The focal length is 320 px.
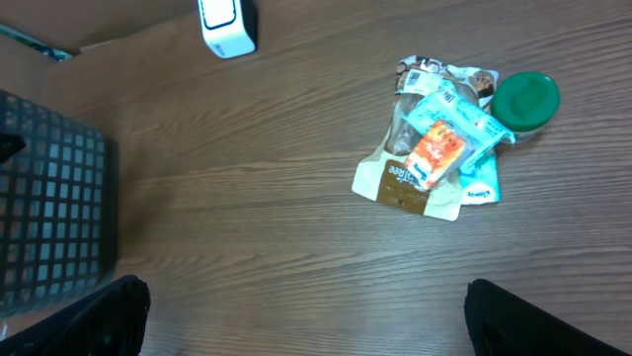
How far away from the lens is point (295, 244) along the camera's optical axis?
52.8 cm

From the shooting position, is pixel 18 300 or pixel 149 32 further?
pixel 149 32

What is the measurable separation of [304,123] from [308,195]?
12.7 cm

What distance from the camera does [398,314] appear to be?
450 millimetres

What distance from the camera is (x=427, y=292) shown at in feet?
1.45

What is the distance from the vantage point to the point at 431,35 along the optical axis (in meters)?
0.50

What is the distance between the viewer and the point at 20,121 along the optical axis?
1.774 feet

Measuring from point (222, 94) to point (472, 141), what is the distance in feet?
1.55

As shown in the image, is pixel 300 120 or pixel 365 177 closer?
pixel 365 177

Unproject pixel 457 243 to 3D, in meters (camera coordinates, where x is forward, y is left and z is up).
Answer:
(0.437, -0.198, -0.092)

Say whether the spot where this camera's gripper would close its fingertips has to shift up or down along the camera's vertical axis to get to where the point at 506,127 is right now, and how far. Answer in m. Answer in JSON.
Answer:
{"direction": "up", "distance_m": 0.093}

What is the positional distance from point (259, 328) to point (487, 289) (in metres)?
0.51

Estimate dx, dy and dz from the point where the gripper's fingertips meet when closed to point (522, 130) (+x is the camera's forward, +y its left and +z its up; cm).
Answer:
(27.2, -24.2, 8.9)

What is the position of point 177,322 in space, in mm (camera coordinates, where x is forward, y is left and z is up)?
(593, 253, -272)

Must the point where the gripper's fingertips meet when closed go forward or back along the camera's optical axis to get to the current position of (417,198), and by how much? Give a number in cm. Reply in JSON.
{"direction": "forward", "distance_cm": 34.1}

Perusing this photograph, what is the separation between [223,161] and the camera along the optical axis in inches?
24.17

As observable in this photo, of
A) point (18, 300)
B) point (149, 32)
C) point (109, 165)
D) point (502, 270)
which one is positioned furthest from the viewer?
point (149, 32)

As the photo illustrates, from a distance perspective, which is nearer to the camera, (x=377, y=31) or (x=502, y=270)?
(x=502, y=270)

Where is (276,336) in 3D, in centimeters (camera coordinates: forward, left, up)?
(51.4, 5.8, -25.7)

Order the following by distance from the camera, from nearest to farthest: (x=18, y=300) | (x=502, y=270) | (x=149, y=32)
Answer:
(x=502, y=270) → (x=18, y=300) → (x=149, y=32)

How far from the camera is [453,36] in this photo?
1.596 ft

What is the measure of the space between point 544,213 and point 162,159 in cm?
67.6

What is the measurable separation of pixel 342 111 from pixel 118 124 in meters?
0.55

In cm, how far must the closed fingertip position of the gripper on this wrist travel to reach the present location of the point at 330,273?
42.0

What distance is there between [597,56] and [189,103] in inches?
26.89

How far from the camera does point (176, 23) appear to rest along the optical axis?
73.4cm

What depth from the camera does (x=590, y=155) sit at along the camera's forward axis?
1.302ft
